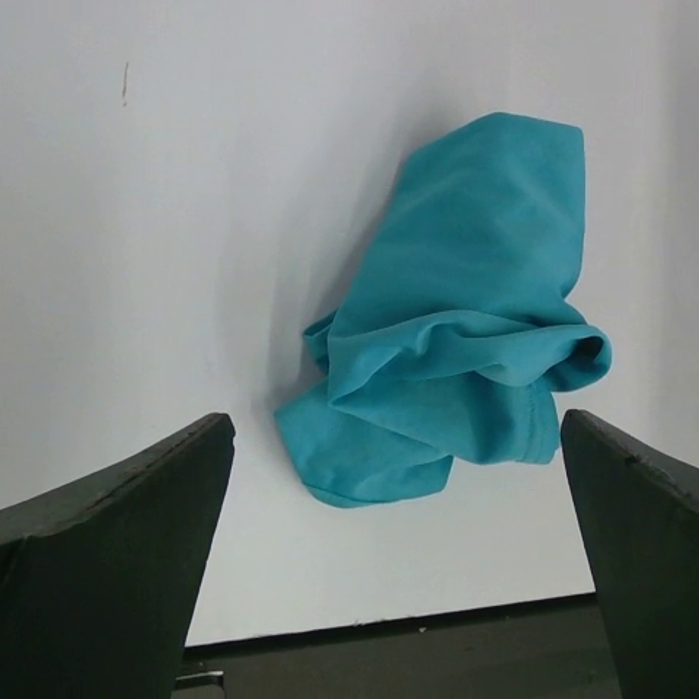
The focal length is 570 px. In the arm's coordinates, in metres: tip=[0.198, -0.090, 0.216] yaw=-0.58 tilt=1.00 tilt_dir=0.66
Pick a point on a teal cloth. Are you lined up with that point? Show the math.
Teal cloth: pixel (447, 345)
Spot straight below the gripper: (240, 399)
Error right in the image ≈ 0.087 m
Error up in the image ≈ 0.028 m
Image right, in the arm's axes = (cos(yaw), sin(yaw)) = (cos(-0.58), sin(-0.58)) = (0.836, -0.548)
Image up, in the arm's axes = (-sin(yaw), cos(yaw)) = (0.548, 0.836)
Move = error right · image right + error up · image up = 0.087 · (0.836, -0.548) + 0.028 · (0.548, 0.836) = (0.088, -0.024) m
Goal = tip + move = (0.198, -0.090) + (0.088, -0.024) = (0.286, -0.114) m
Distance to move = √(0.088² + (-0.024)²) = 0.091 m
Lined up (within 0.02 m)? 0.091 ≥ 0.02, so no
